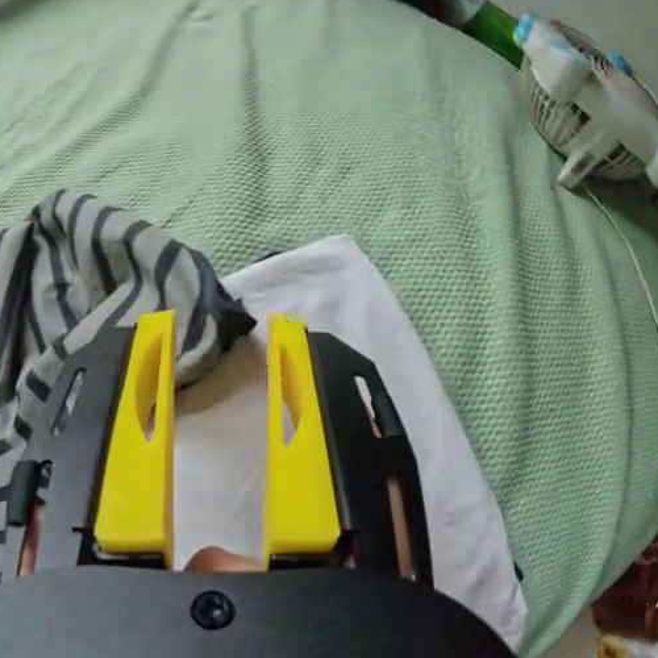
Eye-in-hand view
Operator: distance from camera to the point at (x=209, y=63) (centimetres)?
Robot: 39.2 centimeters.
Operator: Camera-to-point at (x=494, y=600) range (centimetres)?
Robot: 20.9 centimeters.
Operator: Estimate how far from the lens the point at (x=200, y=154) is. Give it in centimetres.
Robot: 32.6 centimeters.
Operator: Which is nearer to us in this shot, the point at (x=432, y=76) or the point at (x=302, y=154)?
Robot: The point at (x=302, y=154).
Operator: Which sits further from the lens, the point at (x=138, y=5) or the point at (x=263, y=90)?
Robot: The point at (x=138, y=5).
